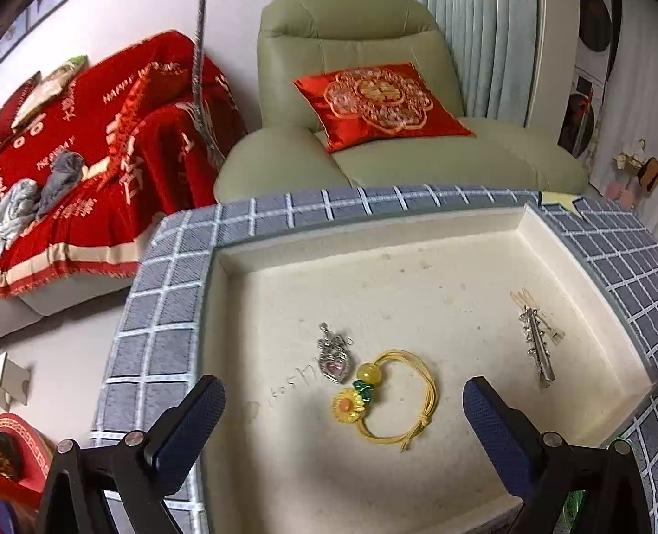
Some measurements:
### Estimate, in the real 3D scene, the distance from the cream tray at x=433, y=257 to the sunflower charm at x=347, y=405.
14.0 centimetres

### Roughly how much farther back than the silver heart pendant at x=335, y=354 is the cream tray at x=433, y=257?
5.9 centimetres

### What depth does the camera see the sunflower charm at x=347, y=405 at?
13.5 centimetres

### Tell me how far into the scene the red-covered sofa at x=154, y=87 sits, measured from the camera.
58.2 centimetres

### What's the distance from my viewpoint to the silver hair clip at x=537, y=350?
15.1 centimetres

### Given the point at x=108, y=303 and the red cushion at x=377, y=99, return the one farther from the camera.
the point at x=108, y=303

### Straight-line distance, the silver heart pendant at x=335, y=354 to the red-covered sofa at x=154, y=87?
87.0 centimetres

